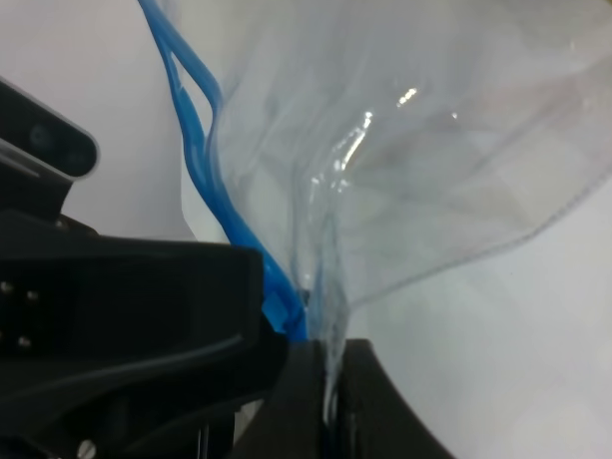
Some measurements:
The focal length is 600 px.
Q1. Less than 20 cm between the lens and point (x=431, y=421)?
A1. no

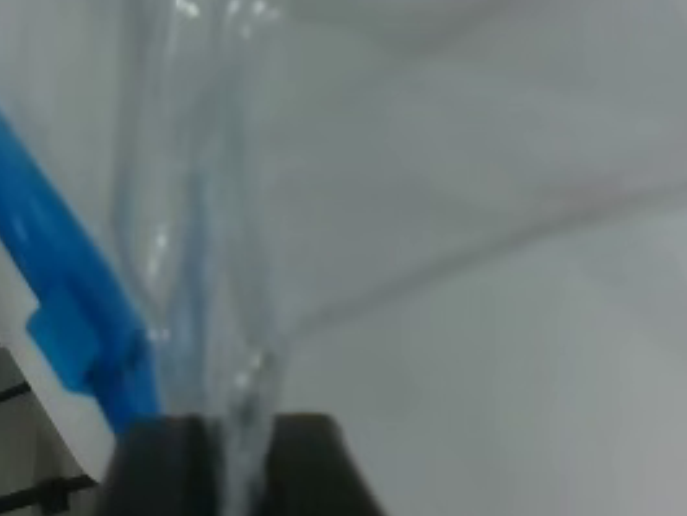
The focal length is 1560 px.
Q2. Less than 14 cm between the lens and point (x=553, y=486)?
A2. no

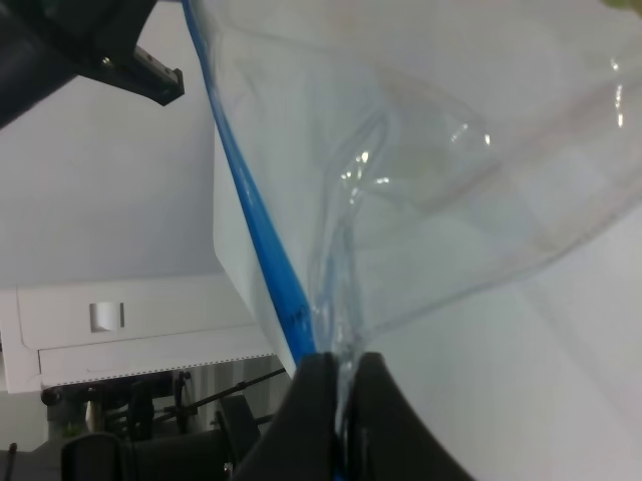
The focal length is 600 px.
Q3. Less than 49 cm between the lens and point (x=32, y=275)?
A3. no

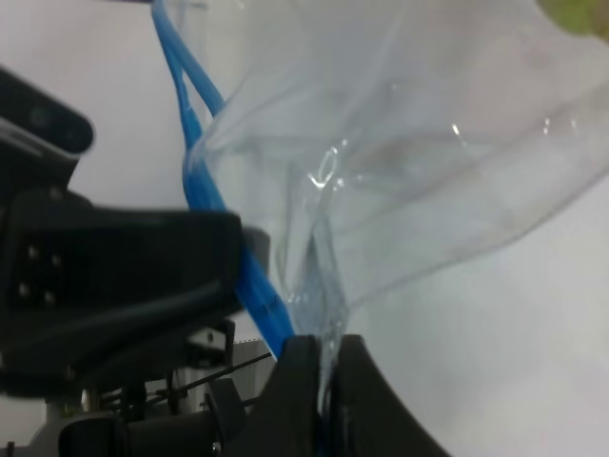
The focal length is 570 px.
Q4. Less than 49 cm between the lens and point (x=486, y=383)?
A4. yes

